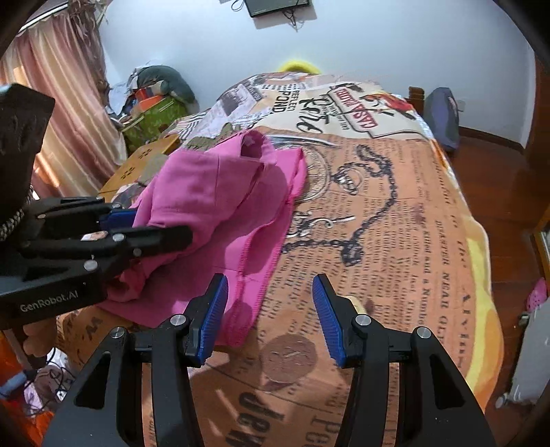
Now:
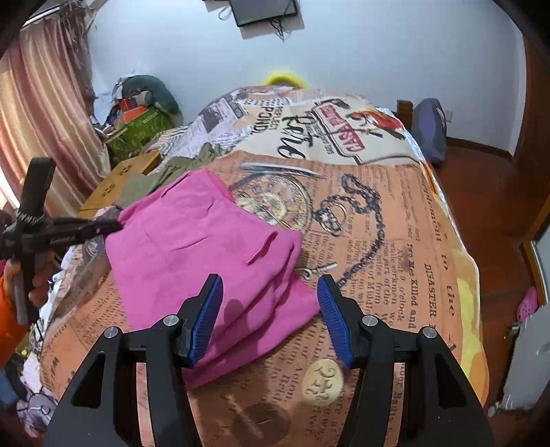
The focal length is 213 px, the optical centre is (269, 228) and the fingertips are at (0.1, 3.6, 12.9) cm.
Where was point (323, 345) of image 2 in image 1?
[344, 288]
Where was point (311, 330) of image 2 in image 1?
[333, 271]
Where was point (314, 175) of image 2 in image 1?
[331, 145]
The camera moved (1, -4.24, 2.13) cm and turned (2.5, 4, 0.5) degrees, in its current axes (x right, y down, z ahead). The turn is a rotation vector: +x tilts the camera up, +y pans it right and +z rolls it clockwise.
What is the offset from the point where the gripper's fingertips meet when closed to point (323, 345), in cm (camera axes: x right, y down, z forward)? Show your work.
Same point in image 1: (344, 288)
Lens distortion: too large to triangulate
Depth by eye: about 15.5 cm
Right of the camera: about 4.6 cm
Down from the camera: about 9.8 cm
From the fingertips = (right, down, depth) - fingertips = (4.6, 9.8, 15.5) - (0.1, 3.6, 12.9) = (4.5, 6.2, 2.6) cm
Would the fingertips close on that exact spot? no
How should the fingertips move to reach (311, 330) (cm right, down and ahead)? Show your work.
Same point in image 1: (333, 271)
Lens distortion: too large to triangulate
Depth by eye: about 16.5 cm
Right of the camera: about 3.6 cm
Down from the camera: about 8.8 cm
From the fingertips = (right, down, depth) - fingertips = (3.6, 8.8, 16.5) - (0.1, 3.6, 12.9) = (3.5, 5.2, 3.6) cm
Would the fingertips close on that exact spot? no
